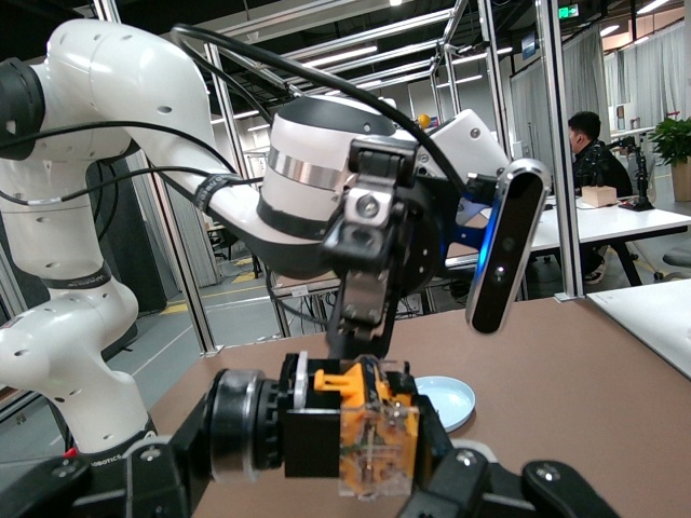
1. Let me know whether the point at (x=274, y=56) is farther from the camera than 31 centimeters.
nope
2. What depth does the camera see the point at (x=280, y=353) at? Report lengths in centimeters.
Around 124.6 centimeters.
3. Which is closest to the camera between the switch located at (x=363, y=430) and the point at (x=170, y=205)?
The switch located at (x=363, y=430) is closer.
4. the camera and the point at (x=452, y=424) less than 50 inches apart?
yep
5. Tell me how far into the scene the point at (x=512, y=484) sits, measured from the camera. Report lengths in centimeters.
10.8 centimeters.
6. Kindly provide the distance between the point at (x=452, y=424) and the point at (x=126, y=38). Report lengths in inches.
About 29.5 inches, straight-line.
